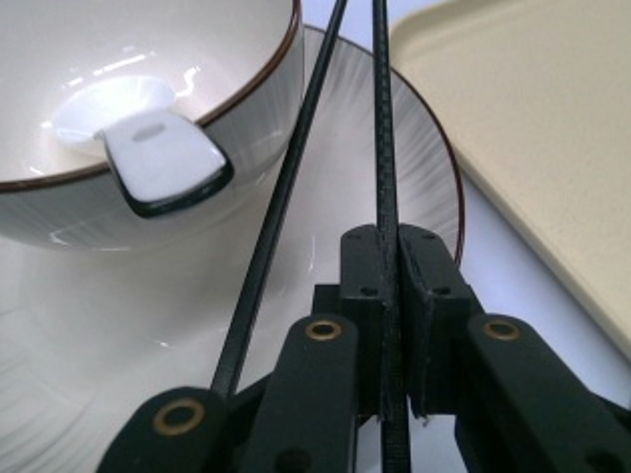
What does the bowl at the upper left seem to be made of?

The bowl seems to be made of glazed ceramic.

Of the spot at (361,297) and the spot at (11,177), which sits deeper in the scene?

The spot at (11,177).

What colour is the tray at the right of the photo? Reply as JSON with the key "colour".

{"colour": "cream"}

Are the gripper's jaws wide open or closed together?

Closed together

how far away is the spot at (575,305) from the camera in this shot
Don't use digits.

Fourteen centimetres.

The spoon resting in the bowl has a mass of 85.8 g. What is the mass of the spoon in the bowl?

85.8 g

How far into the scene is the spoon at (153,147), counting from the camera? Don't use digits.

Eight centimetres.

